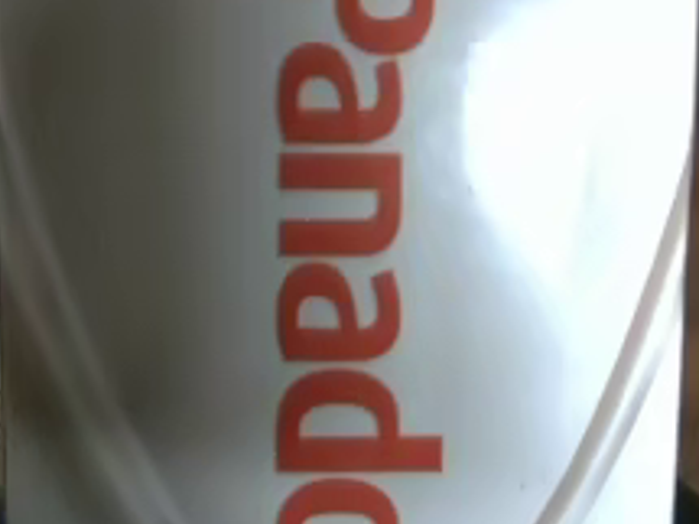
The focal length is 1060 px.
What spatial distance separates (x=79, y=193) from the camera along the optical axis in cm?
6.8

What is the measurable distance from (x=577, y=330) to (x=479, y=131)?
1.5 cm

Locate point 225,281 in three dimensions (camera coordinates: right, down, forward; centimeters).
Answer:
(-0.8, 0.1, 6.9)

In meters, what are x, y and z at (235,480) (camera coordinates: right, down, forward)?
(-0.008, 0.014, 0.071)

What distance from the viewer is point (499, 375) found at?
0.072 m

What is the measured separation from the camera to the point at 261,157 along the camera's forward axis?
68 mm

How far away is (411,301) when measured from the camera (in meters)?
0.070

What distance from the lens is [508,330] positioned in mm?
71

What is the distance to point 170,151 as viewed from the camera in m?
0.068

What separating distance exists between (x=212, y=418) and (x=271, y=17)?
2.6cm

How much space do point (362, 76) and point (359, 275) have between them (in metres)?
0.013

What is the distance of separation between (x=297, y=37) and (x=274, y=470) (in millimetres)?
28

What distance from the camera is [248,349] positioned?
7.0 cm

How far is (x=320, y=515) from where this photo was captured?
7.2cm

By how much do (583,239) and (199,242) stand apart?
0.026 metres

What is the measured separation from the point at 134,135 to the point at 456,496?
1.26 inches

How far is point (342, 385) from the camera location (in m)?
0.071

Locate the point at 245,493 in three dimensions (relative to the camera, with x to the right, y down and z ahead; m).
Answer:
(-0.007, 0.015, 0.071)
